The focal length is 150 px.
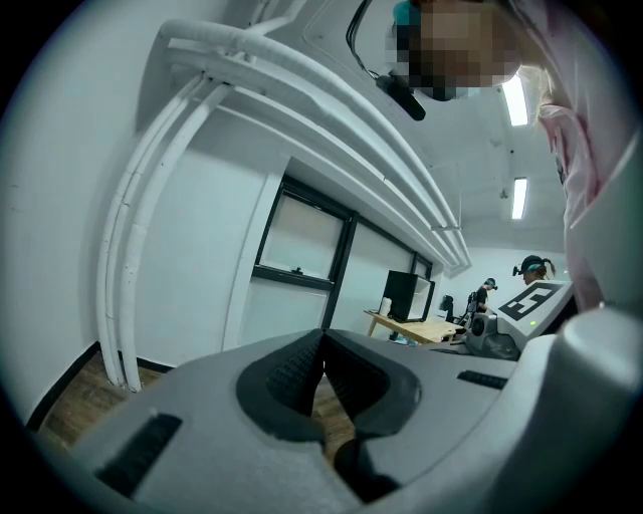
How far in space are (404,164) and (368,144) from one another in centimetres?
32.8

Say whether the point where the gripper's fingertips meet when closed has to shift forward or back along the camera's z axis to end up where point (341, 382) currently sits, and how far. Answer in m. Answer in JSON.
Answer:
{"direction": "back", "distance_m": 0.026}

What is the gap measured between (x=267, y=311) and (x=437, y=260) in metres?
3.192

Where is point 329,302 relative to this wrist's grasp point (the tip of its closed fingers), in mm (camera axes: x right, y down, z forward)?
(88, 454, 1476)

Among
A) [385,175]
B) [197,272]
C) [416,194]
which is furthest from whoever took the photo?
[416,194]

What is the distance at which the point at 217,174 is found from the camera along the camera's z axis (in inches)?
30.25

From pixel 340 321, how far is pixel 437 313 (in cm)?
183.5

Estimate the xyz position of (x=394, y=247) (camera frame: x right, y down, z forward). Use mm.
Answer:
(1135, -123, 2188)

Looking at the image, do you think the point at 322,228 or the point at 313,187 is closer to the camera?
the point at 313,187

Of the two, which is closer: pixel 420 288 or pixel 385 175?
pixel 385 175

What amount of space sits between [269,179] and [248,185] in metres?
0.149

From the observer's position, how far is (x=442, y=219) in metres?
1.626

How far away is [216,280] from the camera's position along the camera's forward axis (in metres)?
0.818

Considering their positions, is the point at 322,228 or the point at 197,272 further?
the point at 322,228

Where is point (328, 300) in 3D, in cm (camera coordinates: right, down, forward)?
(8.6, 49.2, 161.0)

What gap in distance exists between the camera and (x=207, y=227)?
2.534ft

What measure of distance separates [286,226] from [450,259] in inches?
138.23

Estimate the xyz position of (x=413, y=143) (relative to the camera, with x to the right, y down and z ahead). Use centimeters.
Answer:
(137.0, -165.6, 172.0)

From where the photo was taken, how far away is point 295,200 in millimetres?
1369

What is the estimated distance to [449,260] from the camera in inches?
111.06

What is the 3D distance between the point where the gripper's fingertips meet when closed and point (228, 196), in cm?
100.3

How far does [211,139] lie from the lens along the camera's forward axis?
0.710m

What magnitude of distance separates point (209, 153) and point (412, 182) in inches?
64.00

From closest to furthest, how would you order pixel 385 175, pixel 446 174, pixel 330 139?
pixel 330 139, pixel 385 175, pixel 446 174

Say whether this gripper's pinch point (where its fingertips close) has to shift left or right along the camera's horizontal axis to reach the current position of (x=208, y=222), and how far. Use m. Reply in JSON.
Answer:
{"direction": "left", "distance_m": 0.669}

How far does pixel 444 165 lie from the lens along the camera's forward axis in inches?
72.23

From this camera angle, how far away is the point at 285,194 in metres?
1.292
